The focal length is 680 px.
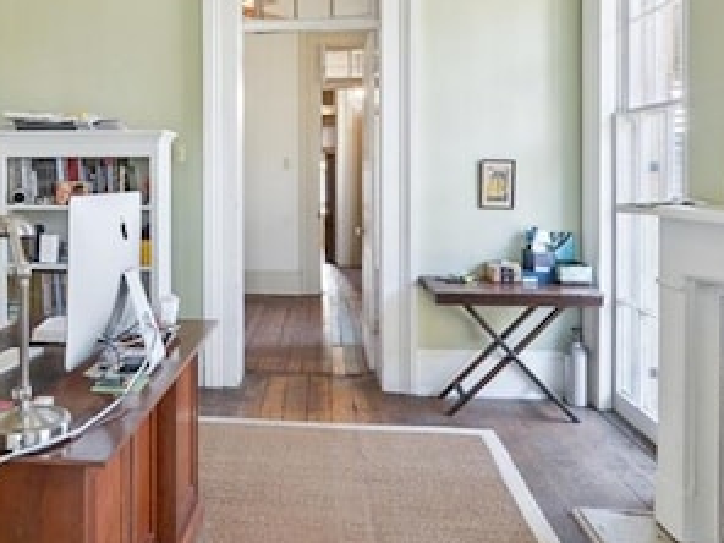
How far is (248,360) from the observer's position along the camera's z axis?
496 cm

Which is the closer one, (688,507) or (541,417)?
(688,507)

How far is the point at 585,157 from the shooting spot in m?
4.25

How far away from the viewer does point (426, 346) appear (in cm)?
441

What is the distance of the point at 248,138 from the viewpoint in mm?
7274

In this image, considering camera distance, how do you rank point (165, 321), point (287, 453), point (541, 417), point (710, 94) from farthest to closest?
point (541, 417)
point (287, 453)
point (710, 94)
point (165, 321)

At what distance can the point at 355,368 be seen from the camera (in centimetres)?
491

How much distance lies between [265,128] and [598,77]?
4020 millimetres

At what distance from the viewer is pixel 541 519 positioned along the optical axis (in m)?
2.95

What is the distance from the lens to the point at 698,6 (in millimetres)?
2787

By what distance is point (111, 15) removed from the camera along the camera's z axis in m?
3.98

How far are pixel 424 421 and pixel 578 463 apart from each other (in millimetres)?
790

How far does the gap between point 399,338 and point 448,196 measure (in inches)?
36.3

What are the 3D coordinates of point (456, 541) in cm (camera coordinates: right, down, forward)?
(31, 96, 271)

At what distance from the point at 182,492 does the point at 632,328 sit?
2739 mm

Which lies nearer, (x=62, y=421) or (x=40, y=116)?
(x=62, y=421)

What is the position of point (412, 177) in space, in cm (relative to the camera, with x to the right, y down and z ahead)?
(28, -59, 421)

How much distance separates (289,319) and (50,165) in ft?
9.65

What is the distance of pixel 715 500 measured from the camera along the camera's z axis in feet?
8.98

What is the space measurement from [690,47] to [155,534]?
2706 mm

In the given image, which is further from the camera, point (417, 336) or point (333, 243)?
point (333, 243)

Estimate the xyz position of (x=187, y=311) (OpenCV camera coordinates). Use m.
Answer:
(-1.13, 0.25, 4.28)

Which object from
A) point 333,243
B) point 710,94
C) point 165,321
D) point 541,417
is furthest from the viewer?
point 333,243
